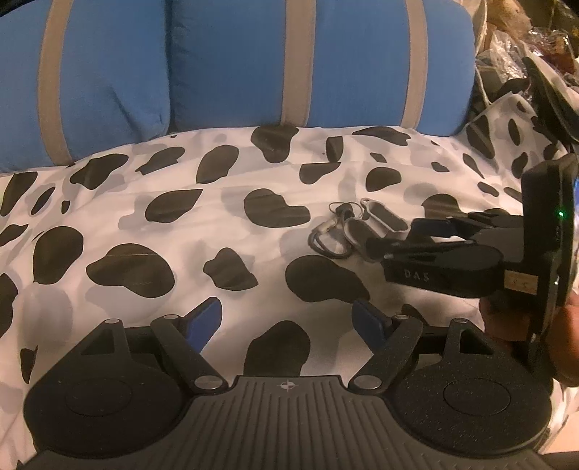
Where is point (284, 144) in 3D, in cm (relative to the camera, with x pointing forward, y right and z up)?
(36.9, -0.4, 13.8)

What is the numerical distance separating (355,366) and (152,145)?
0.377 metres

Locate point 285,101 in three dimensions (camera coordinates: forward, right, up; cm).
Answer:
(36.5, -0.2, 20.9)

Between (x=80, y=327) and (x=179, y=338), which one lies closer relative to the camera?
(x=179, y=338)

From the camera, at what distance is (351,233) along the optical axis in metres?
0.265

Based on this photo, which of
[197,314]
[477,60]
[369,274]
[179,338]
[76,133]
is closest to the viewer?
[179,338]

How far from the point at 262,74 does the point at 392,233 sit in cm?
28.4

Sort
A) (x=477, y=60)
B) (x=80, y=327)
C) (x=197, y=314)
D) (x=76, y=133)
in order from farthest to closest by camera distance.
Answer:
(x=477, y=60) > (x=76, y=133) > (x=80, y=327) > (x=197, y=314)

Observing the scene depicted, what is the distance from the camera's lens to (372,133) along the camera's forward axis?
0.395m

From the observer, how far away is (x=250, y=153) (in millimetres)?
349

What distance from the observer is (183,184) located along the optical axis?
11.14 inches

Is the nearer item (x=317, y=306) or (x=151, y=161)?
(x=317, y=306)

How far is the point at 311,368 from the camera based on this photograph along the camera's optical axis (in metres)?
0.180

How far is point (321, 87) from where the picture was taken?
0.359m

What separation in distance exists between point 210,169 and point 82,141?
23.1 cm

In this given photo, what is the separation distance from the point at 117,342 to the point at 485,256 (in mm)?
195

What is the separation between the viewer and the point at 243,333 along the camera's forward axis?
19.0cm

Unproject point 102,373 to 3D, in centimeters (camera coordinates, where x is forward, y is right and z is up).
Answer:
(5.4, -5.1, -3.7)

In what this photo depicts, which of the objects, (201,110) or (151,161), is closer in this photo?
(151,161)

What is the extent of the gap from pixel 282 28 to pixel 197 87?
0.497ft

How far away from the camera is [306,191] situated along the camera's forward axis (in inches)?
12.38

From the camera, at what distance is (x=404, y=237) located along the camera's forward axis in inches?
9.60

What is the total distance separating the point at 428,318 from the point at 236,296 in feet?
0.557
